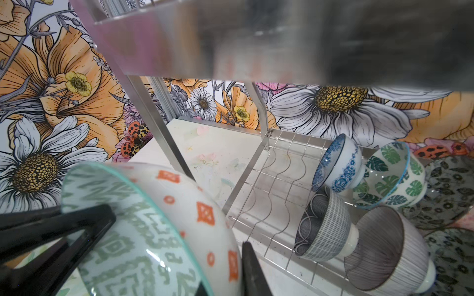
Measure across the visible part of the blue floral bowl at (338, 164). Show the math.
Actual size ~ 9.5 cm
Opposite edges: (321, 158), (361, 179)
Size in pixels = sqrt((361 - 321)**2 + (179 - 158)**2) = 45 px
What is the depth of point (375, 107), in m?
0.37
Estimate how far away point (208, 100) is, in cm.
62.4
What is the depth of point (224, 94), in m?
0.56
